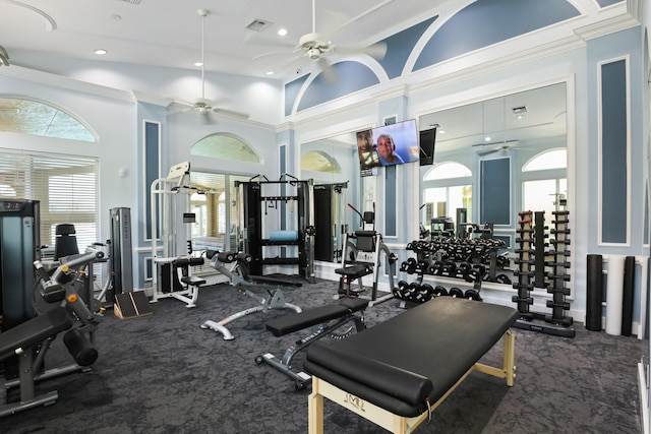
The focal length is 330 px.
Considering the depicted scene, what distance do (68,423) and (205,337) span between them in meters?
1.44

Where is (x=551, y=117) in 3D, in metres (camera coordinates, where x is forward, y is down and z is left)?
(4.16, -1.27, -2.87)

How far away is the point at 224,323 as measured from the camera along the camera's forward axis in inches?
143

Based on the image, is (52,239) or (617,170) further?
(52,239)

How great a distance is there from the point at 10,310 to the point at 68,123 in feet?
10.6

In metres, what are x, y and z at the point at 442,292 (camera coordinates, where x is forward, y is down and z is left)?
(4.14, 0.95, -1.48)

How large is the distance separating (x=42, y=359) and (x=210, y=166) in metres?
4.29

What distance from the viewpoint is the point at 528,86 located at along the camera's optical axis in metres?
4.06

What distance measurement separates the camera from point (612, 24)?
3.40 meters

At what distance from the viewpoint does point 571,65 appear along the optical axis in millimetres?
3773

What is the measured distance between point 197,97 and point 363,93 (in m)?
3.02

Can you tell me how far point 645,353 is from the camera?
2.20 meters

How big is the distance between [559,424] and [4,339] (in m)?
3.45

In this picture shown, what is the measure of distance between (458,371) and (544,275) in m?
2.90

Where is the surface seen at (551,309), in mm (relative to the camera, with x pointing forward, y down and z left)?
(3912, 1104, -2699)

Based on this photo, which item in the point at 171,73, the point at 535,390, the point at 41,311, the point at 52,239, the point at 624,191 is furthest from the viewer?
the point at 171,73

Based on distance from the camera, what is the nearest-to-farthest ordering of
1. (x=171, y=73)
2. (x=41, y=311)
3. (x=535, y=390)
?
(x=535, y=390), (x=41, y=311), (x=171, y=73)

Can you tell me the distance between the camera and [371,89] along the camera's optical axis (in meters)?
5.65

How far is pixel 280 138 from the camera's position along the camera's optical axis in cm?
720

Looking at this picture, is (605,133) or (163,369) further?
(605,133)

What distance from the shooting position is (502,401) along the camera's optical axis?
220cm

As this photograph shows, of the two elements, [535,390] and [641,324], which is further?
[641,324]

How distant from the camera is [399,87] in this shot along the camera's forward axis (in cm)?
504
